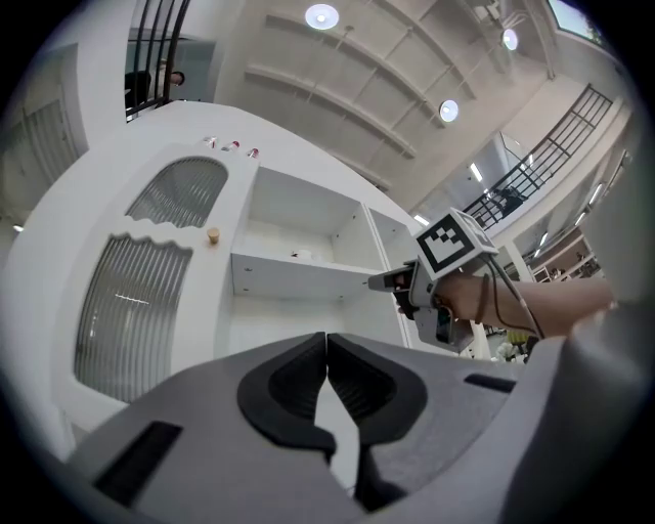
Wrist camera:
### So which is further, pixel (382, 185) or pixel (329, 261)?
Pixel (382, 185).

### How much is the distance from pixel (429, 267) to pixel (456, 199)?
6874 millimeters.

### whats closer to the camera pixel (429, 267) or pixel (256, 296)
Pixel (429, 267).

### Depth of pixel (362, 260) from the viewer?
537 millimeters.

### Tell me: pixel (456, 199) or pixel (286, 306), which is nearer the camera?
Pixel (286, 306).

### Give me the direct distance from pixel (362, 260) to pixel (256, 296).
375 millimeters.

